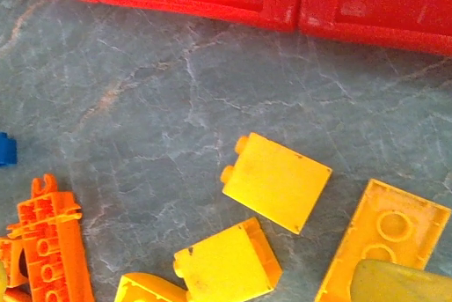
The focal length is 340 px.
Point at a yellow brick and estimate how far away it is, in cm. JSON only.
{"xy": [275, 180], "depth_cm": 15.2}
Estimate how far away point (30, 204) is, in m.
0.226
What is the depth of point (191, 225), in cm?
20.1
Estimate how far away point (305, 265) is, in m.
0.173
